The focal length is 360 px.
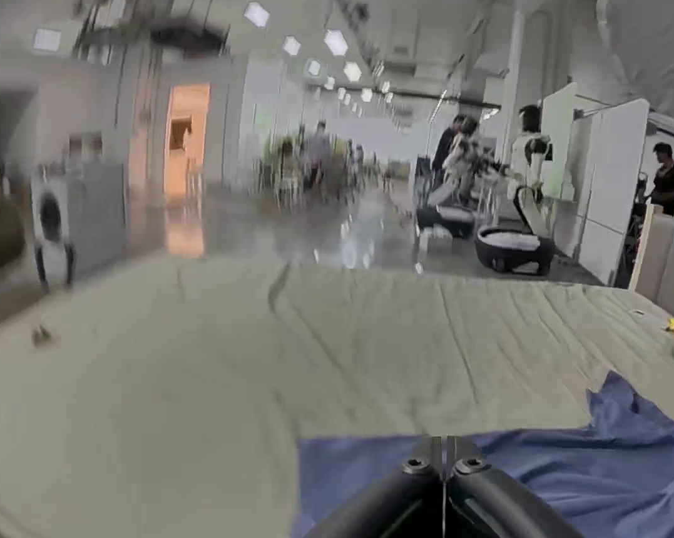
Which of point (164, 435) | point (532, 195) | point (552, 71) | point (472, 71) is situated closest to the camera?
point (164, 435)

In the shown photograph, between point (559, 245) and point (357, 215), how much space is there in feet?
9.739

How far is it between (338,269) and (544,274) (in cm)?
242.8

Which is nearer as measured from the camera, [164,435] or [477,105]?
[164,435]

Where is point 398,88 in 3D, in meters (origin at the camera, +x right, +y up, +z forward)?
(1.158, 4.010, 7.196)

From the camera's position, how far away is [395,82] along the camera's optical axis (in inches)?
282.56

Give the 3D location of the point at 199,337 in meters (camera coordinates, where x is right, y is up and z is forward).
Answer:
(-0.296, -0.136, 0.723)

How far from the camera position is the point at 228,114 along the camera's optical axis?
22.313 feet

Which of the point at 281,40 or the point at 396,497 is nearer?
the point at 396,497

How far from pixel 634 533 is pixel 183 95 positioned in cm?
842.4

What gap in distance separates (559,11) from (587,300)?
258.38 inches

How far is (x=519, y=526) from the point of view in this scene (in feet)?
0.172

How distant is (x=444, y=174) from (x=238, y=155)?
4.508m

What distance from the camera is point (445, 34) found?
6697mm

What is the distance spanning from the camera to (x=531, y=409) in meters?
0.500

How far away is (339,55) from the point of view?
6965 mm

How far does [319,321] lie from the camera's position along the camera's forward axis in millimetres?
818

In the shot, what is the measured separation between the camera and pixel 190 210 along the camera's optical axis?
533.3cm

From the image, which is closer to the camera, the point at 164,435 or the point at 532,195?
the point at 164,435

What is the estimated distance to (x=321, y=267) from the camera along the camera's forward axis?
1.216 metres

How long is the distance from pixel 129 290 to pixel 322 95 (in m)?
7.243

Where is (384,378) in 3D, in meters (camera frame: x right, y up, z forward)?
(0.078, -0.192, 0.602)

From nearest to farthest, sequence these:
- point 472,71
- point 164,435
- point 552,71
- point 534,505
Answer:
point 534,505 → point 164,435 → point 552,71 → point 472,71
